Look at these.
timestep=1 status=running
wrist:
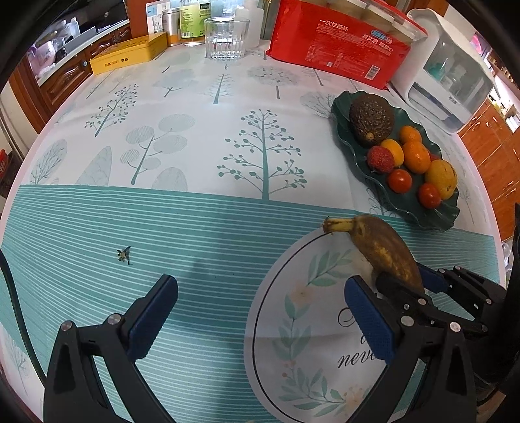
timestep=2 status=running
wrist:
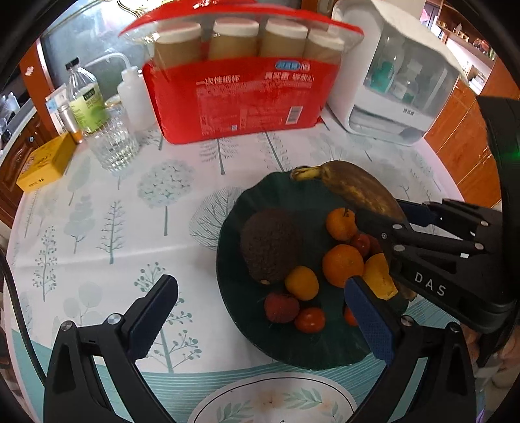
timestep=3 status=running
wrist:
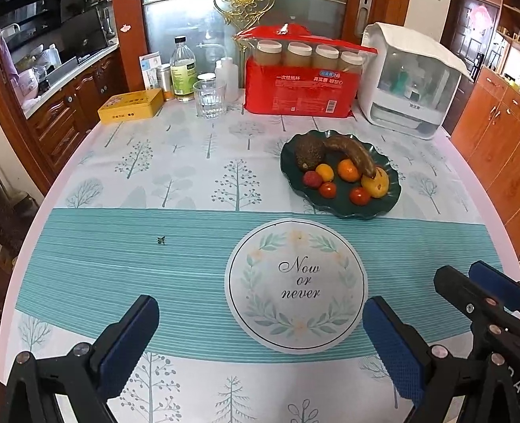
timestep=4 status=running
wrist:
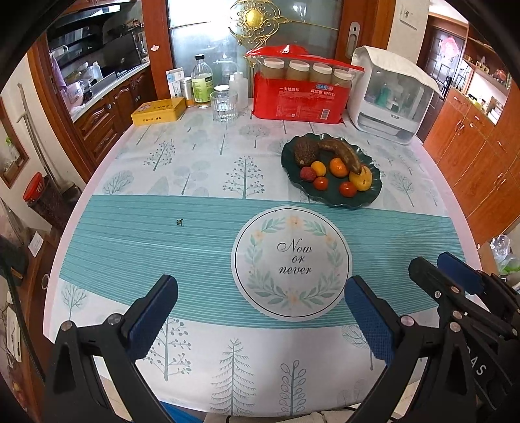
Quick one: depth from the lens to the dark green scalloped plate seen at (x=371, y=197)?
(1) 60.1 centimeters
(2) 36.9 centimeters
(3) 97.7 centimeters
2
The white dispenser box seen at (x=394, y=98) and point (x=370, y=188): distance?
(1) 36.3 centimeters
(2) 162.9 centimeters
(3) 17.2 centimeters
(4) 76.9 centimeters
1
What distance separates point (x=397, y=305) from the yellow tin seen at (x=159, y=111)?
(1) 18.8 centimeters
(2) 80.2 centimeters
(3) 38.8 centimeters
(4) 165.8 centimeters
2
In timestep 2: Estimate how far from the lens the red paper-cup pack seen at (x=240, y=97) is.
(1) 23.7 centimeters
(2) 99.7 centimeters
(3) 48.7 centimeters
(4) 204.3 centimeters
1
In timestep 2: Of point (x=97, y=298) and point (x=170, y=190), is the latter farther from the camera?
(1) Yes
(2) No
1
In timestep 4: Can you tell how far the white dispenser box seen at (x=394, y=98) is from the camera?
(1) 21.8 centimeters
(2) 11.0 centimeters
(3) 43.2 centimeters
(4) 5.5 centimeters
3
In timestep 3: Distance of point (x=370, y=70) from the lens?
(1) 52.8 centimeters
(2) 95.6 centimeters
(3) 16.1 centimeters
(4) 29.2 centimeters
1
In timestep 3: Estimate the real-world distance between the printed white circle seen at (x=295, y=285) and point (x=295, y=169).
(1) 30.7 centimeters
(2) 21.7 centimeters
2
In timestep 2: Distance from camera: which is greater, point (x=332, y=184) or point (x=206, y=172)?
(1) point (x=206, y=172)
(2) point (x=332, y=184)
1
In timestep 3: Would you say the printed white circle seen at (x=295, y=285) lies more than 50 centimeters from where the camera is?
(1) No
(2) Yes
1
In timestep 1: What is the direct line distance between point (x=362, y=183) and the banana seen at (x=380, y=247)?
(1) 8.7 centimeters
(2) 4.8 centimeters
1
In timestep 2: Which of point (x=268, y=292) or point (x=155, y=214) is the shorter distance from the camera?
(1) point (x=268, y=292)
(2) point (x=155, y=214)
1
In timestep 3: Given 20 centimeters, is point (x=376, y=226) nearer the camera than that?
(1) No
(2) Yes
1
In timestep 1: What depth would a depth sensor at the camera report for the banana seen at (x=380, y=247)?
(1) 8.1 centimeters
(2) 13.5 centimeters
2
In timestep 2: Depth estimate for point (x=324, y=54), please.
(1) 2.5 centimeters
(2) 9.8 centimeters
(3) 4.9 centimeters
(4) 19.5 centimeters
4
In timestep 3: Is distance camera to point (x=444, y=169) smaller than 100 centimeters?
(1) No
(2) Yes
2
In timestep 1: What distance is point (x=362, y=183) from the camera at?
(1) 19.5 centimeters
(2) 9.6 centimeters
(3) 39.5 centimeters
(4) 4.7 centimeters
1
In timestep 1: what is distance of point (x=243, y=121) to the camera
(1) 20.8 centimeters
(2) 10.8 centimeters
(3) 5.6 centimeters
1
